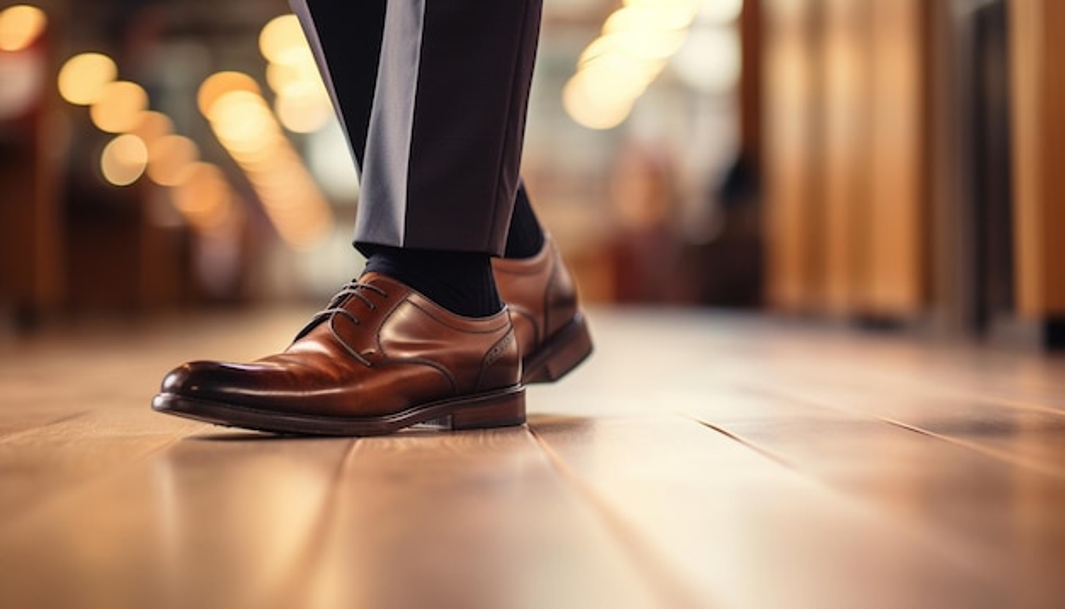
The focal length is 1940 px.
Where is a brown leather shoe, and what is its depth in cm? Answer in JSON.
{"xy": [366, 373], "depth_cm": 150.4}
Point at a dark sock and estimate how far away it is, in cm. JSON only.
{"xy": [441, 278], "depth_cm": 156.3}
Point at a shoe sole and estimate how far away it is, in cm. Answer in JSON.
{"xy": [356, 426], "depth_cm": 149.4}
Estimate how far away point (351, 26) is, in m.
1.602
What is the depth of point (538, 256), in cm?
180.1
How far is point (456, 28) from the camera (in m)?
1.488
